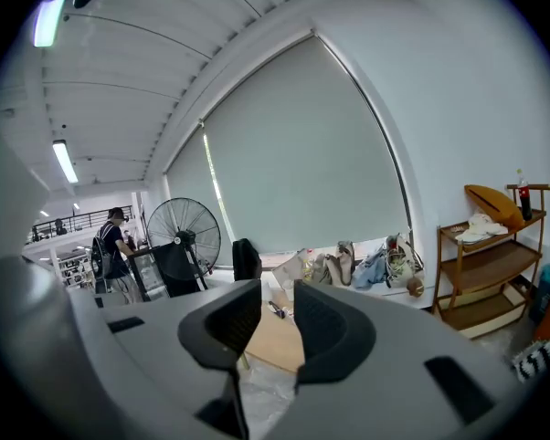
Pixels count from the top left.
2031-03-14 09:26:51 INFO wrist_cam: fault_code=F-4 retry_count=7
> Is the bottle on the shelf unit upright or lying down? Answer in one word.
Upright
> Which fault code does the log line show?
The log line shows fault code F-4.
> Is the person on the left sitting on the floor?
No, the person on the left is standing.
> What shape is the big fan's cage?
The big fan's cage is round.
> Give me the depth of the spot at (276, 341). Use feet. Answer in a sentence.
The depth is 1.7 ft.
